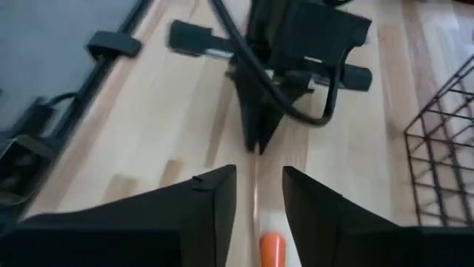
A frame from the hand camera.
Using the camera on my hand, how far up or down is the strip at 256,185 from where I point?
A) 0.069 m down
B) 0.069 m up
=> A
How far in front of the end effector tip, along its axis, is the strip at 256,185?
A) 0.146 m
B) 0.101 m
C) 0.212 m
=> B
